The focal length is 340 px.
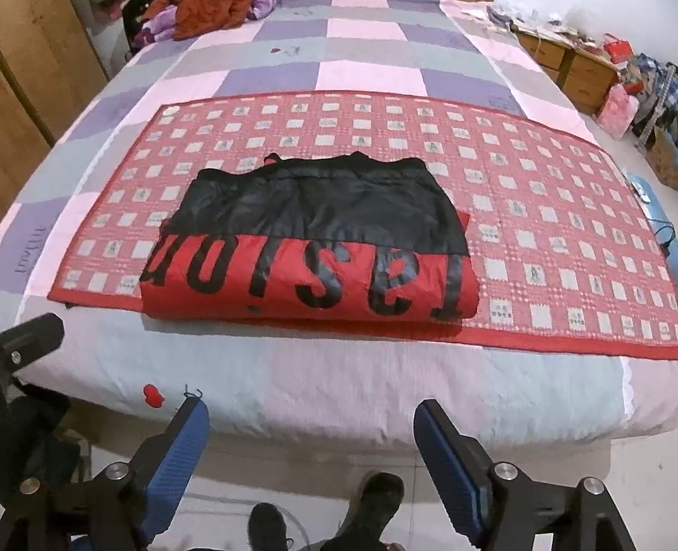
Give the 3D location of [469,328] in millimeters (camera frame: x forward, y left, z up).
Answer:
(454, -189, -72)

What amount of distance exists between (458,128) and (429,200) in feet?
1.250

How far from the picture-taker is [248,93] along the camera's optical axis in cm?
83.4

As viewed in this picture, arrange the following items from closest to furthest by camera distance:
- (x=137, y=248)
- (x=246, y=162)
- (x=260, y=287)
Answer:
(x=260, y=287)
(x=137, y=248)
(x=246, y=162)

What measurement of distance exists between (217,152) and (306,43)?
718mm

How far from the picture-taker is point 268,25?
1.200 m

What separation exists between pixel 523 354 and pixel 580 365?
124 millimetres

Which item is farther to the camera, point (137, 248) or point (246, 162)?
point (246, 162)

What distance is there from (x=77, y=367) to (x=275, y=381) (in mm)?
339

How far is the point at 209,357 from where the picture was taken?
16.90 inches

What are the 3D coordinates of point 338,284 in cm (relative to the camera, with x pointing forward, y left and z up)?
(39.9, 0.1, -1.1)

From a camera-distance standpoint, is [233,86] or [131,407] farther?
[233,86]

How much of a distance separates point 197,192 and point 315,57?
0.765m

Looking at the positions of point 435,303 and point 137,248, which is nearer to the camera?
point 435,303

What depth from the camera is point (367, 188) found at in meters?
0.497

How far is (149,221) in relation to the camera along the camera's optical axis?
22.84 inches

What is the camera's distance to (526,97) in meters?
0.887

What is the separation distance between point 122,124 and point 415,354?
1.046 meters

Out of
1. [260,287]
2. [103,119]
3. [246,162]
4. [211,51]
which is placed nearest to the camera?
[260,287]

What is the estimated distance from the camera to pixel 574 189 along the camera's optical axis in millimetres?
650

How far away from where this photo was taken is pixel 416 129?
71.6 cm

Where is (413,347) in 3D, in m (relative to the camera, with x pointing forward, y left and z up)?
(0.436, -0.101, -0.095)

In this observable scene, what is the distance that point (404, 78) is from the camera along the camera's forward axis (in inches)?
34.28
